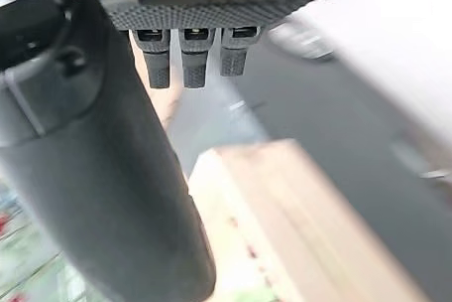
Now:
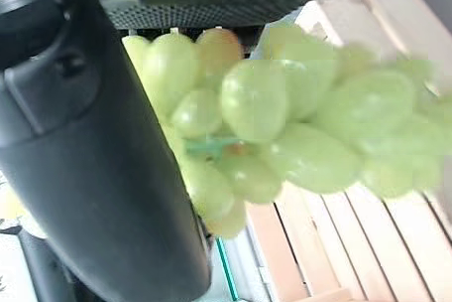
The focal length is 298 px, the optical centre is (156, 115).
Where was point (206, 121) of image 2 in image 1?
out of view
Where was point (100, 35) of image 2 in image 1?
on the gripper
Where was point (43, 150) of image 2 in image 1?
on the gripper
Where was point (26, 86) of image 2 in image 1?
on the gripper
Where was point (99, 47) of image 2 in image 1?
on the gripper
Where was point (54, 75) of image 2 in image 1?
on the gripper
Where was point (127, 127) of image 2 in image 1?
on the gripper
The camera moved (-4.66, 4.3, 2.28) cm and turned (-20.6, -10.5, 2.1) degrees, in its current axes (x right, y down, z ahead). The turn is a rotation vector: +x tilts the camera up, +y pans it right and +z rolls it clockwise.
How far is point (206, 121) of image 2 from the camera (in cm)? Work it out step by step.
Match in image 1: out of view, so can't triangulate
Estimated depth ≈ 9.3 cm
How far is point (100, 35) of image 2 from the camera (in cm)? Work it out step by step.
Match in image 1: it moves with the camera, so can't triangulate
Estimated depth ≈ 5.5 cm
